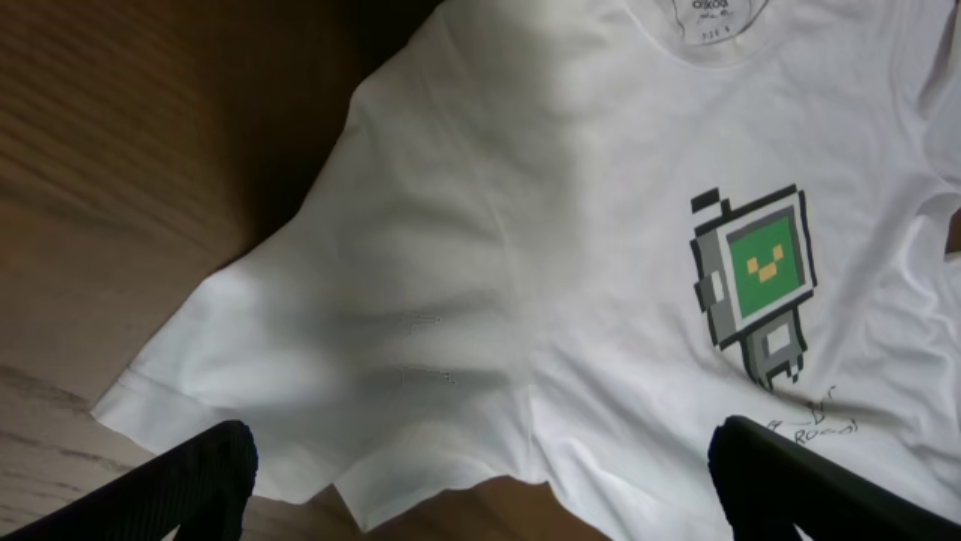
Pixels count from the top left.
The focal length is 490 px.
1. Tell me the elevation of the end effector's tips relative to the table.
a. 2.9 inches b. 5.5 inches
b. 5.5 inches
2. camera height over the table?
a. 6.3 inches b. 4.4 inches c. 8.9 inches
c. 8.9 inches
